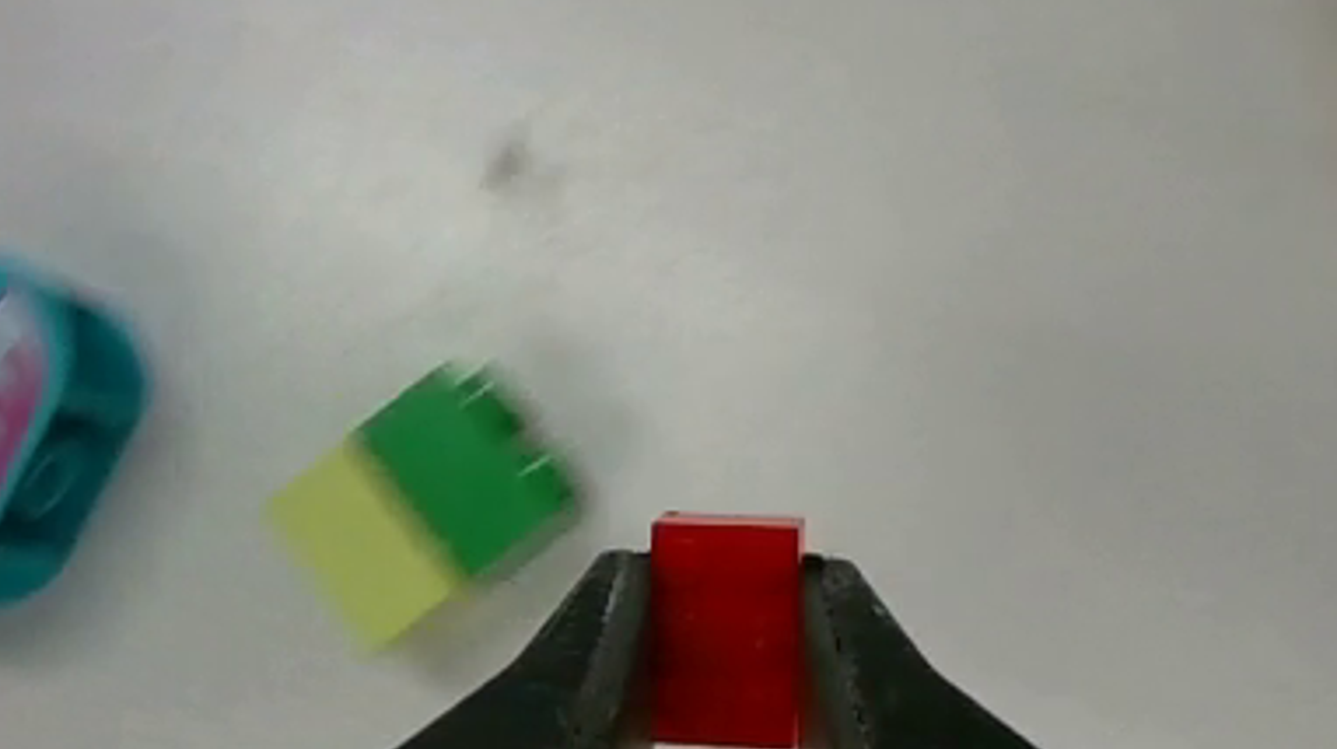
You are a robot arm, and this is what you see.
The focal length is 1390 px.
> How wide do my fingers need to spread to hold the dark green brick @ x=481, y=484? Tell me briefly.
It measures about 2.3 cm.
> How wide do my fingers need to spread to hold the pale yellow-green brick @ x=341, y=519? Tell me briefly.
It measures about 1.8 cm.
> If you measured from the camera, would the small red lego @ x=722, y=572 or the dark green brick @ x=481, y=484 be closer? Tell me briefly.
The small red lego is closer.
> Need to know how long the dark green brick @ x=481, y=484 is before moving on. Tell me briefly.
It's about 3.2 cm long.
